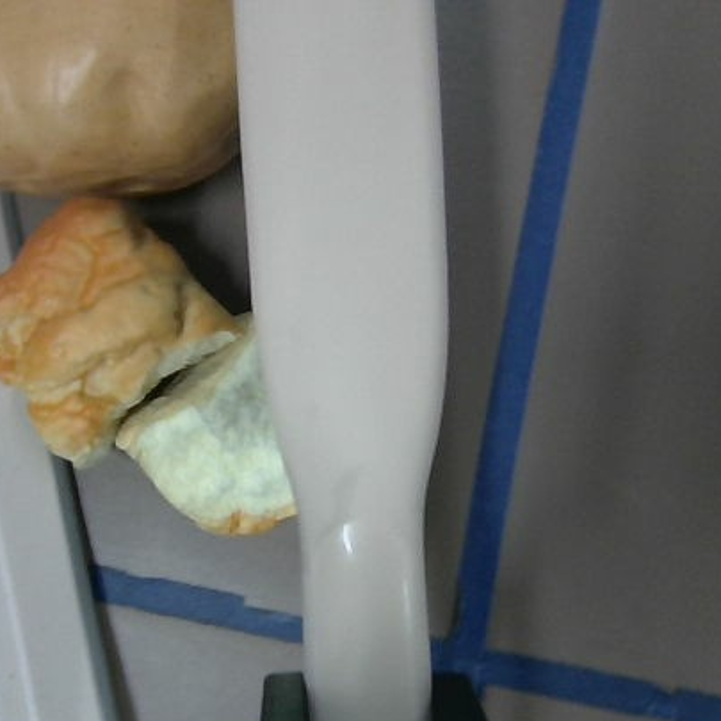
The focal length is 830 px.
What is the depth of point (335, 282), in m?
0.149
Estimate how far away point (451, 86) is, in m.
0.226
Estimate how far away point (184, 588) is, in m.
0.220
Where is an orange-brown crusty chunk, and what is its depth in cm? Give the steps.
Pixel: (97, 312)
Opposite edges: (17, 387), (174, 249)
Size in the image = √((174 - 17)² + (387 - 249)²) = 209 px
True size ≈ 5.2 cm
Depth = focal length × true size / size in the image = 830 × 5.2 / 209 = 20.7 cm
